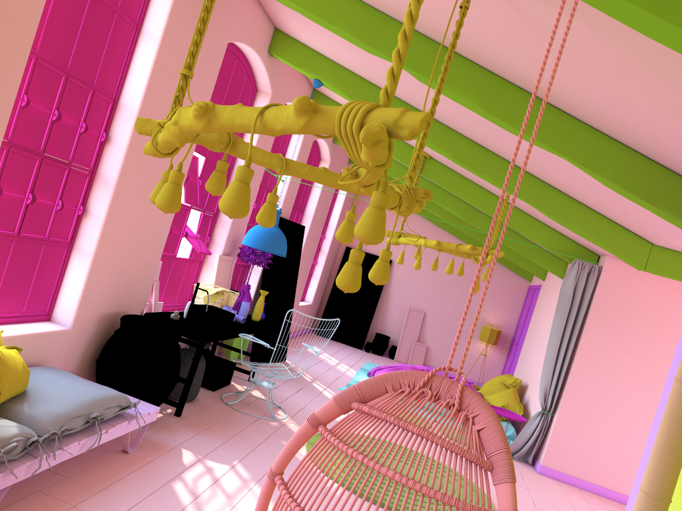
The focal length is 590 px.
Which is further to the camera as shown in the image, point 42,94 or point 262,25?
point 262,25

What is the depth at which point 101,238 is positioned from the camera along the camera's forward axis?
4642mm

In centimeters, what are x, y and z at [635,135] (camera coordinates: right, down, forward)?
(190, -82, 381)

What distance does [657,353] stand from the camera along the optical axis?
7378 mm

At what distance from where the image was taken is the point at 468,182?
8.19 m

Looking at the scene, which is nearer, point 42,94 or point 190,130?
point 190,130

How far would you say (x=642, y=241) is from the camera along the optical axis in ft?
19.3

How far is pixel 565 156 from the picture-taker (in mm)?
4098

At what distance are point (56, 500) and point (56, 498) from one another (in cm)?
3

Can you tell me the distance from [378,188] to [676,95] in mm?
1864

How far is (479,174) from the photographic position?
20.4ft

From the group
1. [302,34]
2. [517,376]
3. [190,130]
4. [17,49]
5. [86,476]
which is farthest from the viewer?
[517,376]

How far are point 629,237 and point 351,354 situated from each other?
7.48 metres

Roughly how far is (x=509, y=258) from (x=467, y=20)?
8595mm

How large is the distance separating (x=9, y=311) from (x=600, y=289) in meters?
6.57

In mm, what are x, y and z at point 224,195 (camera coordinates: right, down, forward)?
(-375, -217, 1907)

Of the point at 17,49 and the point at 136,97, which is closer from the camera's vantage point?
the point at 17,49

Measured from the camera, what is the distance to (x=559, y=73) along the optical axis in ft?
11.9

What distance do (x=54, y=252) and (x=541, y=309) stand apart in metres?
8.88

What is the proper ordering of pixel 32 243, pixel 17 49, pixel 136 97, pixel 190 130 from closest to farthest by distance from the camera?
pixel 190 130 → pixel 17 49 → pixel 32 243 → pixel 136 97

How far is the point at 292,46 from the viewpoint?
660 cm

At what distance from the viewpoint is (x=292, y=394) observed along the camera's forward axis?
25.1ft

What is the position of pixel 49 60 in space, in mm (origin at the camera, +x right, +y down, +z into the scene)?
(-1898, -1318, 3847)
